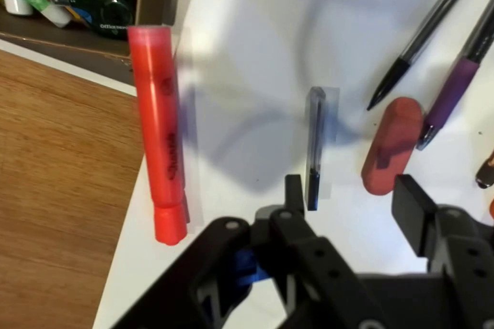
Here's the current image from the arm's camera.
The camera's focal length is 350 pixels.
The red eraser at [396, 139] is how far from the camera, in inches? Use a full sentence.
Looking through the camera, the red eraser at [396, 139] is about 7.7 in away.
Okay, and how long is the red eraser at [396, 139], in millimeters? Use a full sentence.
The physical length of the red eraser at [396, 139] comes to roughly 60 mm.
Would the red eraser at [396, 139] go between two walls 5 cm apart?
Yes.
